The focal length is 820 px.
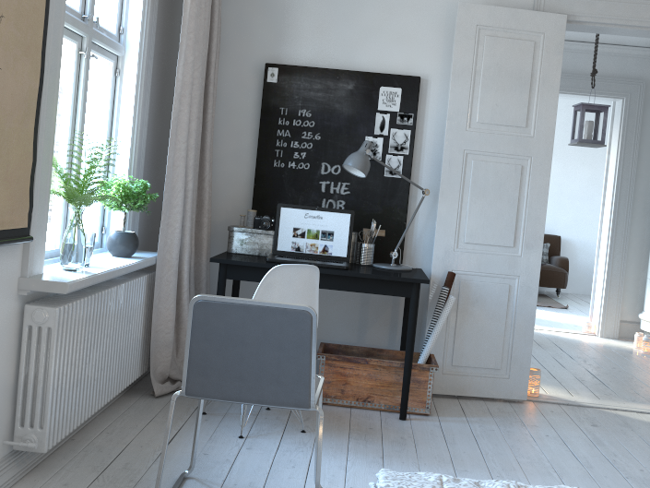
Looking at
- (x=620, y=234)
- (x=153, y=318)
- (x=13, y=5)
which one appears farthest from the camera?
(x=620, y=234)

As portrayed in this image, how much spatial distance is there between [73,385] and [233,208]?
6.55 ft

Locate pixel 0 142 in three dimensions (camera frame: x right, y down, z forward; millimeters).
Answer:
(-1049, -328, 2634)

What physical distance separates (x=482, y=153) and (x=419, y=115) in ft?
1.51

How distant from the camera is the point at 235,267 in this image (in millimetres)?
4367

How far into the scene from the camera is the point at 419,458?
376 centimetres

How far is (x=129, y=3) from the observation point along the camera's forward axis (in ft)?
13.6

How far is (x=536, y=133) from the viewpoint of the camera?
486 cm

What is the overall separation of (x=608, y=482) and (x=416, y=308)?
125 cm

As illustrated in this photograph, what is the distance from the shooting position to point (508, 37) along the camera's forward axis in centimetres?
481

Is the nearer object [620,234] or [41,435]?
[41,435]

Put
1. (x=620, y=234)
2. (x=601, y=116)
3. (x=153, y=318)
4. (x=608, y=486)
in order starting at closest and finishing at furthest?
(x=608, y=486) < (x=153, y=318) < (x=601, y=116) < (x=620, y=234)

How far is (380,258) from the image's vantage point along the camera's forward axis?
499 centimetres

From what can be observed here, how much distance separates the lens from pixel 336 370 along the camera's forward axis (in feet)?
14.7

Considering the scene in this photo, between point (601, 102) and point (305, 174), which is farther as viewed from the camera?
point (601, 102)

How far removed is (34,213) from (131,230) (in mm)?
1290

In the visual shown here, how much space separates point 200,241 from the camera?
4.77 m

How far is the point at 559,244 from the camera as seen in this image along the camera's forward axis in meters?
11.7

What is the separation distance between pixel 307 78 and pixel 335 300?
1.37 metres

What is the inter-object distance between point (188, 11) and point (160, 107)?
736mm

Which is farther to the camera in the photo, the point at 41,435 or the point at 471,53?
the point at 471,53

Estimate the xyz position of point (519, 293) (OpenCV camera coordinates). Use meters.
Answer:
(1.17, 0.30, 4.92)

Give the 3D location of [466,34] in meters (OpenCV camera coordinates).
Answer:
(0.84, -1.23, 4.77)
